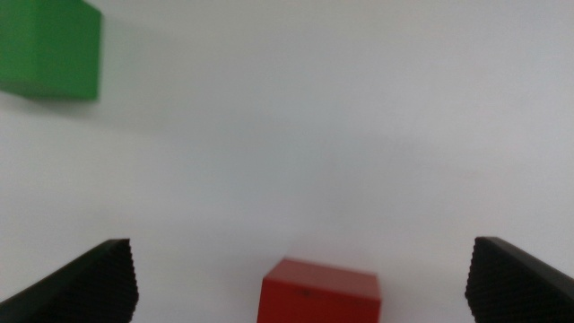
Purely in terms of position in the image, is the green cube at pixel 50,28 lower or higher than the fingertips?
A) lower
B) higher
B) higher
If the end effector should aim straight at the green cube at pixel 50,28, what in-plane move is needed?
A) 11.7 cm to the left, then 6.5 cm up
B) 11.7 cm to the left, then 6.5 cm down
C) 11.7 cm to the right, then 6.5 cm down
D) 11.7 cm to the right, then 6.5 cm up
A) 11.7 cm to the left, then 6.5 cm up
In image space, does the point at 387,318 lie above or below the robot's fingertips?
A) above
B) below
B) below
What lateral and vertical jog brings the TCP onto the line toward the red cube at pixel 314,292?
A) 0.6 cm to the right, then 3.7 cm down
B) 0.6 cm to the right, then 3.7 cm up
A) 0.6 cm to the right, then 3.7 cm down
